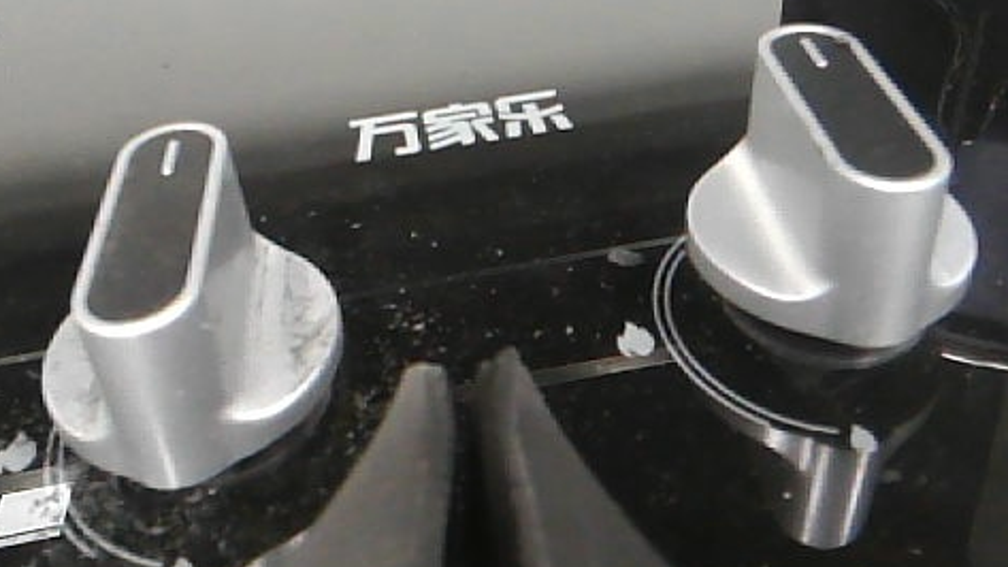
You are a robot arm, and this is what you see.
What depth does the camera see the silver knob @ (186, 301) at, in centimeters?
The depth is 13.0 cm.
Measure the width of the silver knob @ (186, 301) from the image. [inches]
About 1.6 in.
